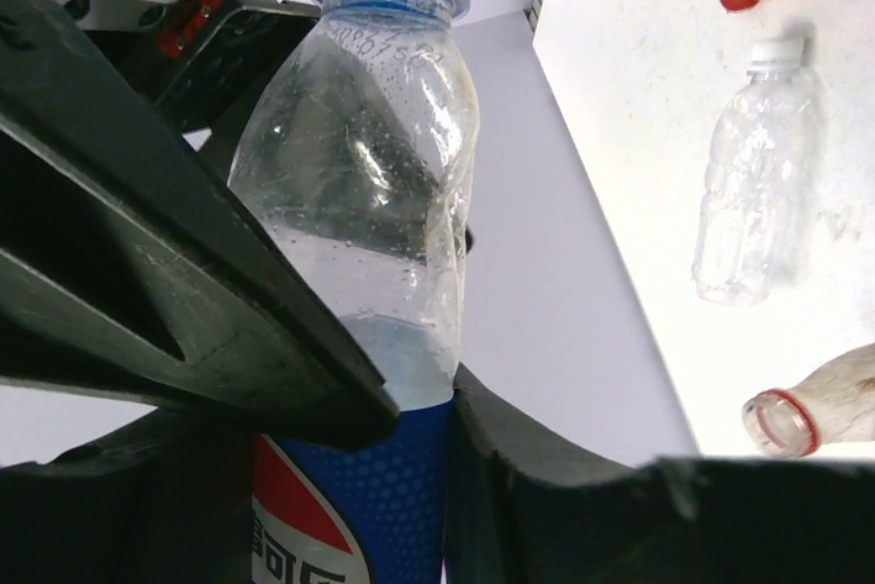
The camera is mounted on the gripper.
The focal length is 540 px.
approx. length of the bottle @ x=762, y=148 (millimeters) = 208
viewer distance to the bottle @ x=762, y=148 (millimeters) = 415
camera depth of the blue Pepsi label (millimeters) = 98
